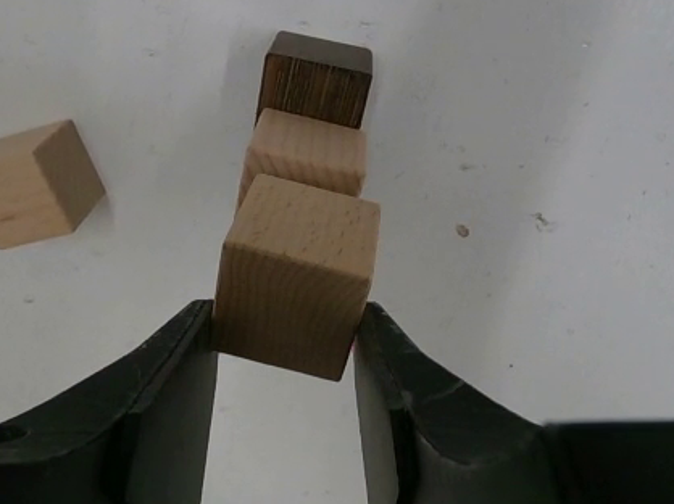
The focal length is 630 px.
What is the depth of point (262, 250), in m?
0.120
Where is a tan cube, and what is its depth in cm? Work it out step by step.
Position in the image: (307, 155)
Edge pixels: (245, 154), (365, 154)
Span in the image = 365 - 245 = 120 px
Physical span ≈ 3.2 cm
Depth = focal length · physical span / span in the image = 630 · 3.2 / 120 = 16.8 cm
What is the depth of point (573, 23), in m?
0.185
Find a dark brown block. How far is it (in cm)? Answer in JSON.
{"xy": [318, 81], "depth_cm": 17.1}
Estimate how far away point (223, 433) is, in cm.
28.6
